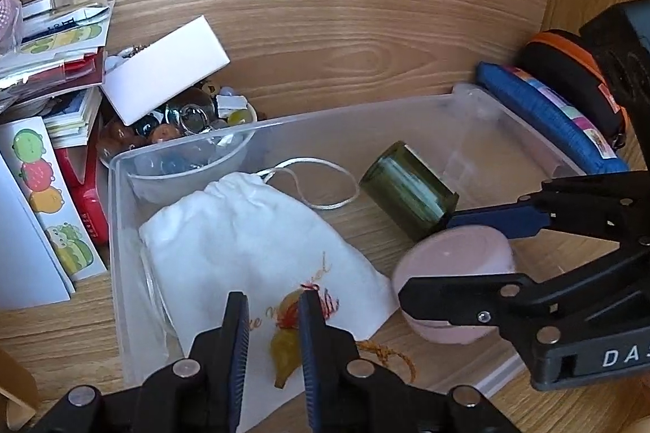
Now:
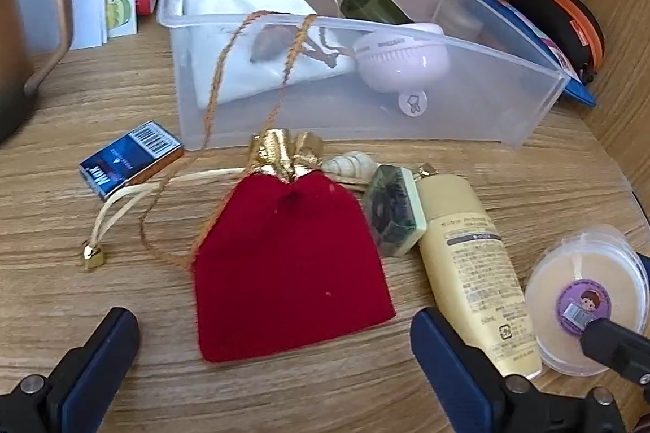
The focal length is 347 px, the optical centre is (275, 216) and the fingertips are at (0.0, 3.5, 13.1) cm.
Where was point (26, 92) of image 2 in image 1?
[13, 428]
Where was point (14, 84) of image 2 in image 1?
out of view
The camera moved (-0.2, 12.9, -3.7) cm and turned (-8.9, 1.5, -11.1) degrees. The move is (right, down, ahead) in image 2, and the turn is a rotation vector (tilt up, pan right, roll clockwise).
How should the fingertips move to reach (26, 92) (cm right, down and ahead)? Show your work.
In image 1: (13, 428)
Lens distortion: too large to triangulate
Estimated depth ≈ 15.2 cm
Right of the camera ≈ -14.2 cm
Down from the camera ≈ -7.1 cm
From the fingertips = (right, down, depth) - fingertips = (-14.2, -7.1, 15.2) - (0.0, 3.5, 13.1) = (-14.2, -10.6, 2.1) cm
Would closing now pinch that exact spot? no
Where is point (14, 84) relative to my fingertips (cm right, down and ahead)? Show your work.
In image 1: out of view, so can't triangulate
Estimated depth ≈ 14.0 cm
Right of the camera ≈ -14.3 cm
Down from the camera ≈ -7.2 cm
From the fingertips = (right, down, depth) - fingertips = (-14.3, -7.2, 14.0) - (0.0, 3.5, 13.1) = (-14.3, -10.7, 0.9) cm
Would closing now pinch that exact spot? no
